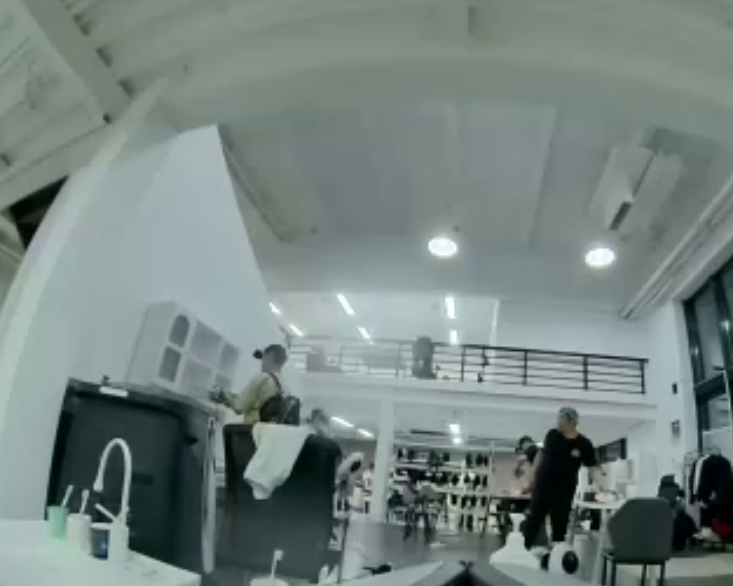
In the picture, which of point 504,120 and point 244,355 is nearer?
point 244,355

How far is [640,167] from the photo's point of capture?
3.920 metres

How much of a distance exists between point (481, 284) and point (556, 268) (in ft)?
4.768

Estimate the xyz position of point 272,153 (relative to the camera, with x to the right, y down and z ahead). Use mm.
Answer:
(-1493, -2191, 5809)

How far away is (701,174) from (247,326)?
6.137 metres

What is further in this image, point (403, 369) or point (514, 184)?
point (403, 369)

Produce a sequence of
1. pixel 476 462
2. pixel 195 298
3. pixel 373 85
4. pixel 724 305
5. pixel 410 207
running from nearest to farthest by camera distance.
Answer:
pixel 373 85 < pixel 195 298 < pixel 724 305 < pixel 476 462 < pixel 410 207

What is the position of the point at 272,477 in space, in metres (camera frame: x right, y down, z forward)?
(-0.358, 0.622, 1.160)

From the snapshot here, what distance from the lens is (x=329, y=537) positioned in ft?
3.957

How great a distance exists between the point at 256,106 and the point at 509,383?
569.4 cm

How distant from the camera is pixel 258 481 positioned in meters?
1.126

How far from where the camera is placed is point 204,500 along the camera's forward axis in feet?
4.728

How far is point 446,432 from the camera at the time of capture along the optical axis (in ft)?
20.246

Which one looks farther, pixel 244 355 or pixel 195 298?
pixel 244 355

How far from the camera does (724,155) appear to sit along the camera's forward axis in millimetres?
3218

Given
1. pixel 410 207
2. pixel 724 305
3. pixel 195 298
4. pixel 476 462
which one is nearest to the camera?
pixel 195 298

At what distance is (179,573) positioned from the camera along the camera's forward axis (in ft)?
2.477

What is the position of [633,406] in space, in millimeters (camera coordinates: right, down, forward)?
(4576, 1783, 4774)

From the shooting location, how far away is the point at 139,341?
2618 mm

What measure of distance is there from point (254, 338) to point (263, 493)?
9.670ft

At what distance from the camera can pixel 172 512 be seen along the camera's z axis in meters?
1.192

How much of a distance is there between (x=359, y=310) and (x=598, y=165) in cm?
499.5

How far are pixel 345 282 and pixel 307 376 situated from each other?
1.899 meters
